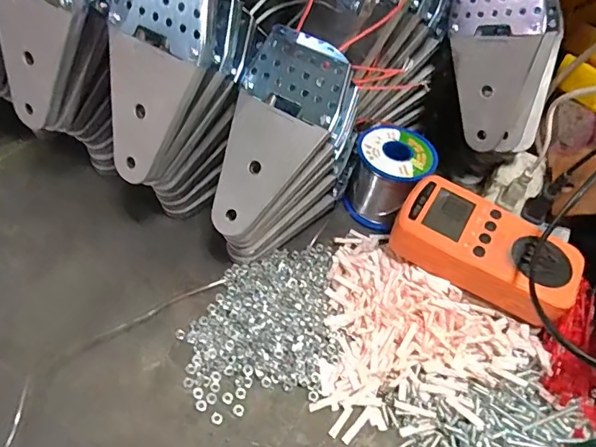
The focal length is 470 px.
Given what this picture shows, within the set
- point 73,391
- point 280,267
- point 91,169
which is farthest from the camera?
point 91,169

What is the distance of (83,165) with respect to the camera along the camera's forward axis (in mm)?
402

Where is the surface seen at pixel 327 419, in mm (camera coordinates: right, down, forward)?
(20, 128, 308)

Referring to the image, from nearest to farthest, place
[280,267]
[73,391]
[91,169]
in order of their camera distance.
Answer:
[73,391], [280,267], [91,169]

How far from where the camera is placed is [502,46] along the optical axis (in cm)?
35.7

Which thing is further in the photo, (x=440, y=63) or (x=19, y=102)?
(x=440, y=63)

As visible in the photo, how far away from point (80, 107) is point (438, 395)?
322mm

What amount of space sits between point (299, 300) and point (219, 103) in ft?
0.497

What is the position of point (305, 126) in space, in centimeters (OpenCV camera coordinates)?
(0.5, -6.3, 30.7)

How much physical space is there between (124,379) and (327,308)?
0.145m

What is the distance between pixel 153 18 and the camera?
273mm

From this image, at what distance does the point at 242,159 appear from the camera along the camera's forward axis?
0.321 meters

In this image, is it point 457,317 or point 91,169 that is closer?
point 457,317

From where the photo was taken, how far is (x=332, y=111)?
0.303m

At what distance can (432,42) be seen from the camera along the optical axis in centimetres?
38.9

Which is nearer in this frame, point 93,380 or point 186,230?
point 93,380

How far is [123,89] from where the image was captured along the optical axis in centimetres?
30.0

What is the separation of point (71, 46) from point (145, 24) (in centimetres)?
5.2

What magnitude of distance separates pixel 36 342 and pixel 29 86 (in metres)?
0.171

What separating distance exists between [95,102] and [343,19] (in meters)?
0.188

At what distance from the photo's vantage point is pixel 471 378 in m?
0.316

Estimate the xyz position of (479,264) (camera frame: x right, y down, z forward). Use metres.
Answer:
(0.124, 0.028, 0.320)

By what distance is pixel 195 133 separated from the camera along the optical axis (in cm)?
33.0
